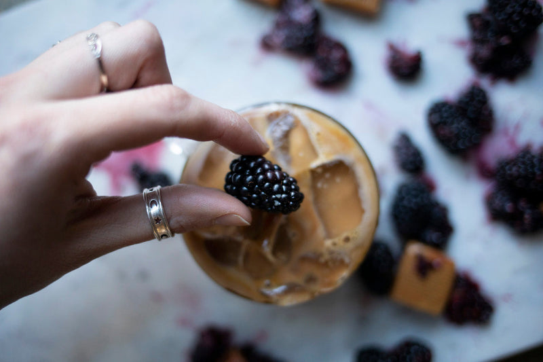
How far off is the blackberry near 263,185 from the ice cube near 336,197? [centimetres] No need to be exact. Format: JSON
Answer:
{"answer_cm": 5}
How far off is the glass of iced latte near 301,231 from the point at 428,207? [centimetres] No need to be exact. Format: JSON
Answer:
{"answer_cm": 7}
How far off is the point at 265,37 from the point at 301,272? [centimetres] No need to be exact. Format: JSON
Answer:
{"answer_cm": 11}
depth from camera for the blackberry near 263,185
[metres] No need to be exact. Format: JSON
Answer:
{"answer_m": 0.20}
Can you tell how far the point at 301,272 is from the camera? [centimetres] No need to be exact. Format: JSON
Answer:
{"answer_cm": 24}
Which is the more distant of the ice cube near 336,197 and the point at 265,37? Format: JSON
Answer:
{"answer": "point at 265,37"}
